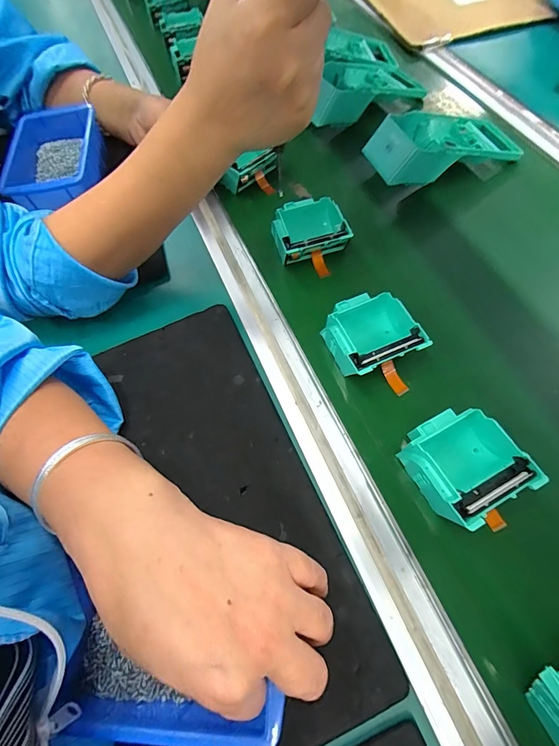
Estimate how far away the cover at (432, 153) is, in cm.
47.1
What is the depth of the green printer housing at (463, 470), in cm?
29.9
